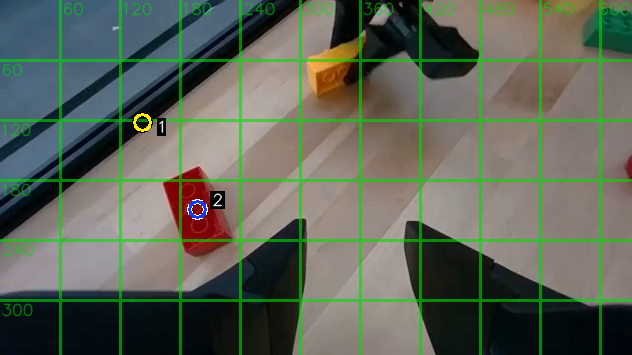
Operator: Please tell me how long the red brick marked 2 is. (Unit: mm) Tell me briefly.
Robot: The object referred to as the red brick marked 2 is roughly 67 millimetres long.
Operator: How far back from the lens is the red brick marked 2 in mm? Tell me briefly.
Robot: The red brick marked 2 lies at roughly 247 millimetres from the camera.
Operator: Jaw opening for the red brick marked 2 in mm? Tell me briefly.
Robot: Width-wise, the red brick marked 2 comes in at 35 millimetres.
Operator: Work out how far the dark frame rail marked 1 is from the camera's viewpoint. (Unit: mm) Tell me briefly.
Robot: The depth of the dark frame rail marked 1 is 307 millimetres.
